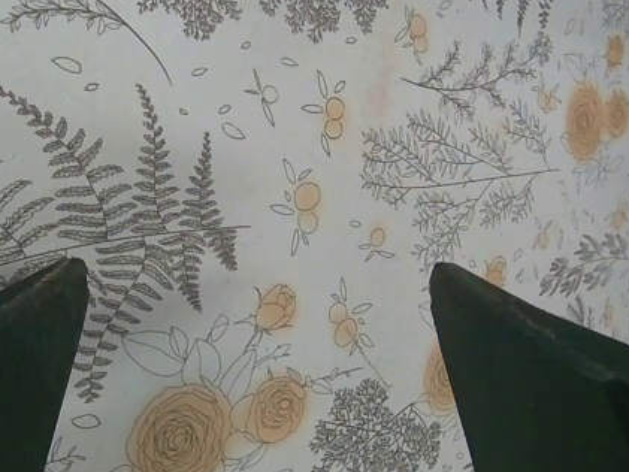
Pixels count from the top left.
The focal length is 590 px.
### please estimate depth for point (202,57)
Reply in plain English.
About 7.5 inches from the camera.

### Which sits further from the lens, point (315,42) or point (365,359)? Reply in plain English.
Point (365,359) is more distant.

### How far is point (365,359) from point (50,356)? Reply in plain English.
Around 6.2 inches, point to point.

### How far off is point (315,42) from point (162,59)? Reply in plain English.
I'd say 2.6 inches.

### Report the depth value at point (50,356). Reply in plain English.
Roughly 4.8 inches.

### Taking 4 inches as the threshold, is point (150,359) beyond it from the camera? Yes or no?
yes

